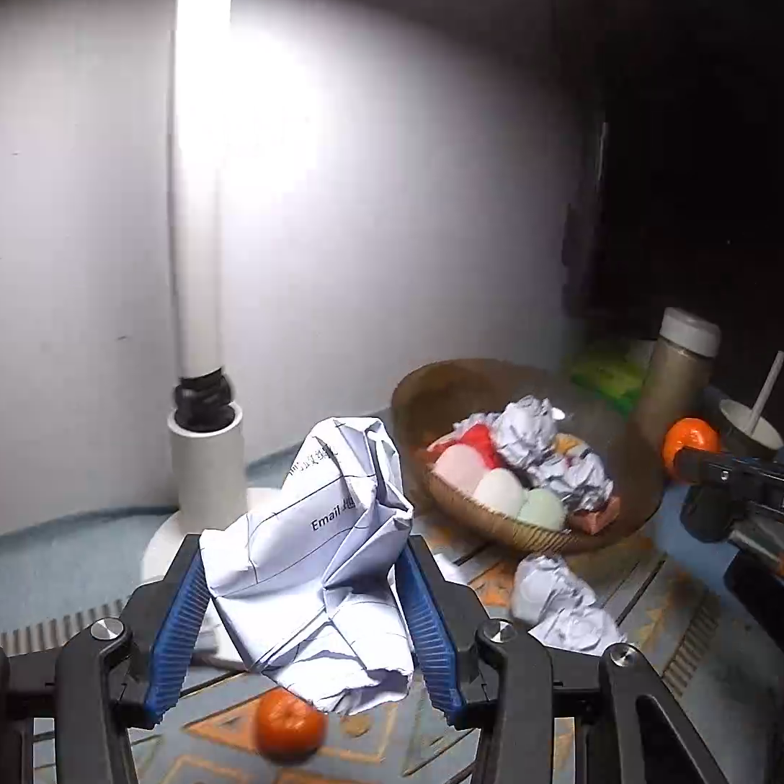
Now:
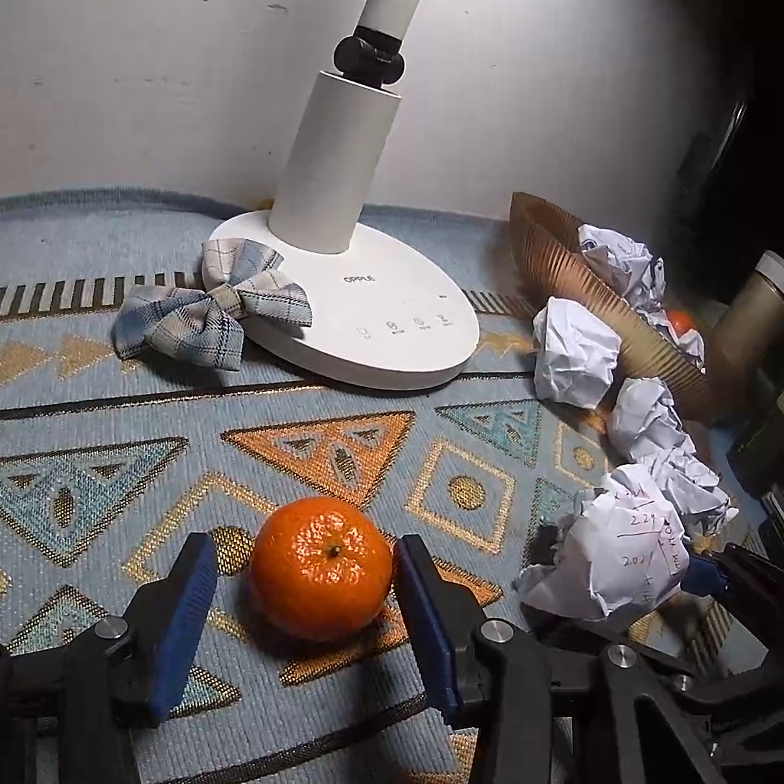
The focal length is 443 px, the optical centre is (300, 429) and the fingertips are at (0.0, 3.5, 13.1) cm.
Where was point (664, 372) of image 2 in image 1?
[550, 547]
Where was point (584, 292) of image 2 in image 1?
[455, 502]
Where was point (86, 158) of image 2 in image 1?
[35, 499]
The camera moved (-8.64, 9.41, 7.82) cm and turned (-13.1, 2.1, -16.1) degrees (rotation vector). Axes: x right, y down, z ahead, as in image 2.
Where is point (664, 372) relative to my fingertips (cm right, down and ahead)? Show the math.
Match in image 1: (550, 547)
Lens distortion: too large to triangulate
Depth by eye ≈ 20.1 cm
Right of the camera ≈ 22.3 cm
Down from the camera ≈ -3.4 cm
Offset = (right, down, depth) - fingertips = (22.3, -3.4, 20.1) - (0.0, 3.5, 13.1) = (22.3, -6.9, 7.0) cm
Would the fingertips close on that exact spot? no
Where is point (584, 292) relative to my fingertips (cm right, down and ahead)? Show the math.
Match in image 1: (455, 502)
Lens distortion: too large to triangulate
Depth by eye ≈ 22.0 cm
Right of the camera ≈ 17.4 cm
Down from the camera ≈ -8.4 cm
Offset = (right, down, depth) - fingertips = (17.4, -8.4, 22.0) - (0.0, 3.5, 13.1) = (17.4, -11.9, 8.9) cm
Would the fingertips close on that exact spot? no
